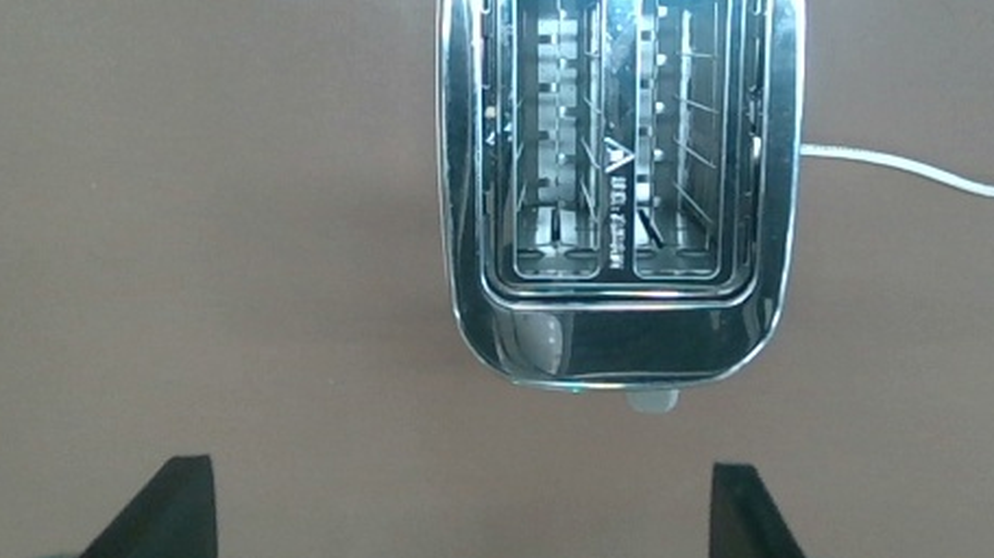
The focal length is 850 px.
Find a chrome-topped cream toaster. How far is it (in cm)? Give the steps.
Location: (617, 99)
Edges: (439, 110), (801, 110)
Apparent span = 801 - 439 = 362 px
True span ≈ 15.4 cm
Distance = focal length × true span / apparent span = 850 × 15.4 / 362 = 36.2 cm
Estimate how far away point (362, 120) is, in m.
0.544
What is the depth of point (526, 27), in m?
0.378
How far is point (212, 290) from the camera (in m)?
0.562
